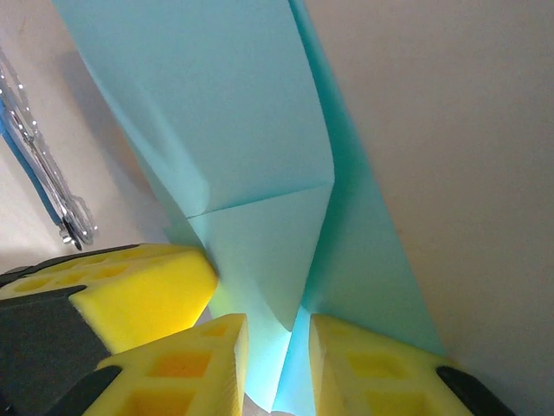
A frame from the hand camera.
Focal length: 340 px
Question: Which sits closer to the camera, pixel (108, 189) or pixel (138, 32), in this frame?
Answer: pixel (138, 32)

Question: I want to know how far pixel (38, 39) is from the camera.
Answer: 16.7 centimetres

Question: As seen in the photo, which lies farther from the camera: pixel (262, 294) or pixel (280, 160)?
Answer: pixel (262, 294)

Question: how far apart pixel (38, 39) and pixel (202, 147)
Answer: 14.0 centimetres

